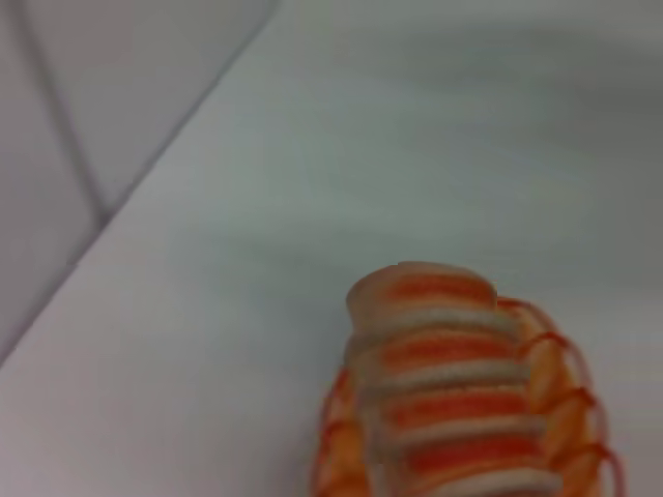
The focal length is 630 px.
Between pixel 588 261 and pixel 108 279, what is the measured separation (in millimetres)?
317

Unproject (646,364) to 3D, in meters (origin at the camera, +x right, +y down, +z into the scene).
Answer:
(0.184, 0.065, 0.364)

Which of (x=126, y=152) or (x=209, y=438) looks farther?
(x=126, y=152)

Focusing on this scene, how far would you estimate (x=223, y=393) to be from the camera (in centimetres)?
37.0

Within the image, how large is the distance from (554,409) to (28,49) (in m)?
0.323

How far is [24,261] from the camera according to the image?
0.381m

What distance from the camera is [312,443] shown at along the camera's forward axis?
1.142ft

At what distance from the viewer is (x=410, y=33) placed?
1.907 feet

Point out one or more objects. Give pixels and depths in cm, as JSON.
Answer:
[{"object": "basket", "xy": [580, 415], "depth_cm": 30.9}]

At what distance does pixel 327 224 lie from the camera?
44.6 centimetres

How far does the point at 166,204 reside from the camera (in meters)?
0.466

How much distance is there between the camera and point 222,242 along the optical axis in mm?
441

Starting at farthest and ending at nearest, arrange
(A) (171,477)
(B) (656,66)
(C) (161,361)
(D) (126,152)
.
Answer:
(B) (656,66), (D) (126,152), (C) (161,361), (A) (171,477)

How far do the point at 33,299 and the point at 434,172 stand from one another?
0.288 m

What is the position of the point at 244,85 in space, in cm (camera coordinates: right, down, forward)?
(-6.9, -14.4, 54.9)

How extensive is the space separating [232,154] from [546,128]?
0.244 meters

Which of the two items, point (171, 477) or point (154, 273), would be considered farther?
point (154, 273)

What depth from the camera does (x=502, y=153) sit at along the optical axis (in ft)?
1.565
